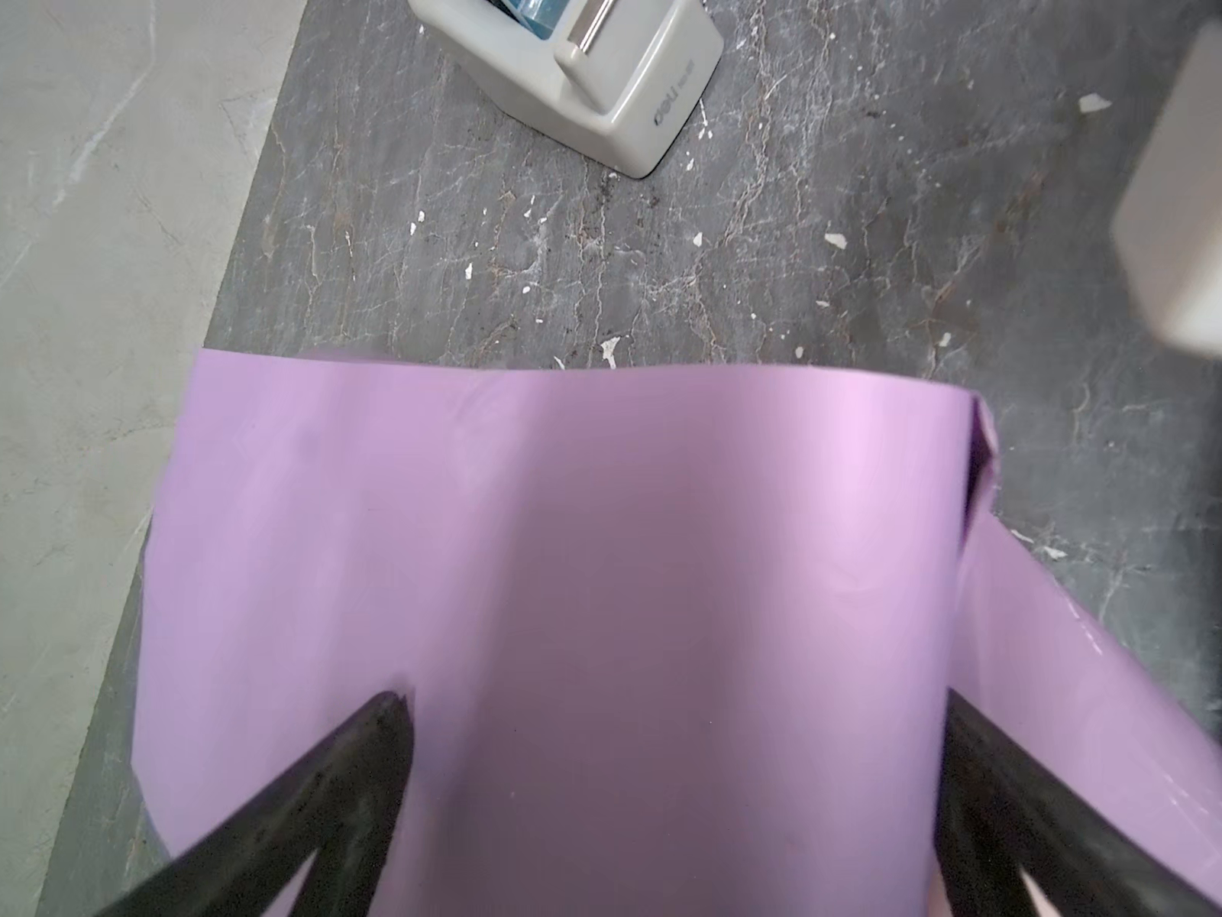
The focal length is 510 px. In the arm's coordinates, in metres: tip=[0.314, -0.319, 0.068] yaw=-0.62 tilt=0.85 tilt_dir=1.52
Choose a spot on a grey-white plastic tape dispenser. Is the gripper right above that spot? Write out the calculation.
Grey-white plastic tape dispenser: at (599, 71)
Spot straight below the gripper: (762, 674)
Offset right in the image ≈ -0.027 m
Offset up in the image ≈ 0.164 m
Image right, in the arm's axes = (cos(yaw), sin(yaw)) = (cos(-0.62), sin(-0.62)) = (0.814, -0.581)
Image up, in the arm's axes = (-sin(yaw), cos(yaw)) = (0.581, 0.814)
Move = offset right × image right + offset up × image up = -0.027 × (0.814, -0.581) + 0.164 × (0.581, 0.814) = (0.073, 0.149) m
Target = tip + move = (0.314, -0.319) + (0.073, 0.149) = (0.387, -0.170) m
Distance to move = √(0.073² + 0.149²) = 0.166 m
Lined up (within 0.02 m)? 0.166 ≥ 0.02, so no
